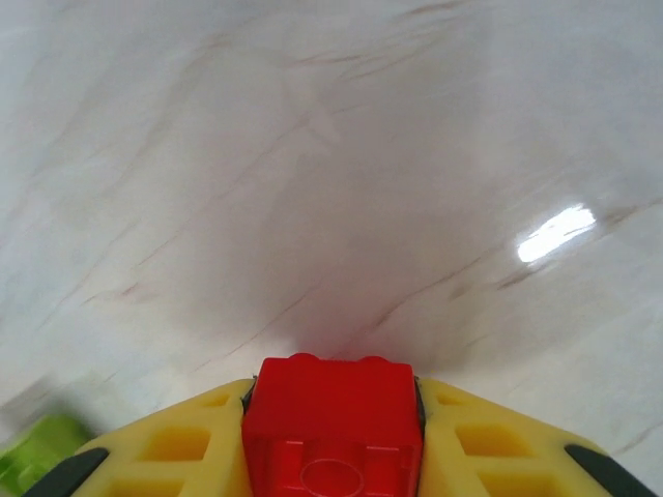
Operator: Please tell me the depth of the surface at (x=457, y=417) as seen from the camera.
Robot: Roughly 71 millimeters
Operator: Please tell me the depth of the small red brick seen at (x=332, y=425) as seen from the camera.
Robot: Roughly 72 millimeters
Operator: Please tell me the depth of the surface at (x=551, y=401) as seen from the camera.
Robot: Roughly 98 millimeters
Operator: Please tell me the depth of the surface at (x=209, y=338) as seen from the camera.
Robot: Roughly 108 millimeters
Operator: Please tell me the depth of the surface at (x=598, y=345) as seen from the camera.
Robot: Roughly 90 millimeters
Operator: Please tell me the depth of the surface at (x=315, y=443) as seen from the camera.
Robot: Roughly 71 millimeters
Operator: how far away is the surface at (x=551, y=401) from the small red brick seen at (x=332, y=425)
Robot: Roughly 60 millimeters
